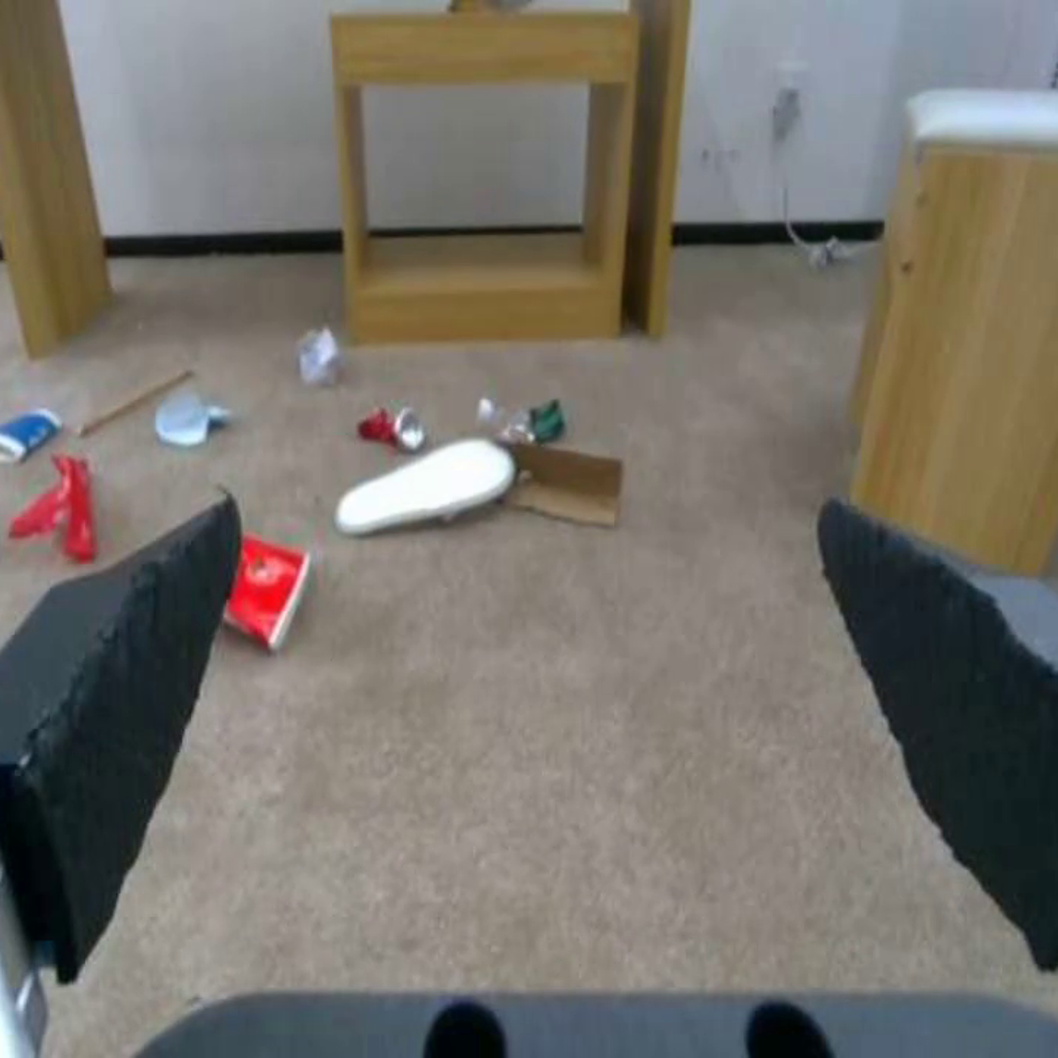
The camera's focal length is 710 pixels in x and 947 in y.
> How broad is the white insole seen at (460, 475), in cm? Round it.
Something like 8 cm.
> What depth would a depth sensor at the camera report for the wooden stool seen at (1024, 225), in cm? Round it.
I'd say 78 cm.
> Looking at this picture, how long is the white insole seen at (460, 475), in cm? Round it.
I'd put the white insole seen at (460, 475) at 26 cm.
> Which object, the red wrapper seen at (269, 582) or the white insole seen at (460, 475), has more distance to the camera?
The white insole is more distant.
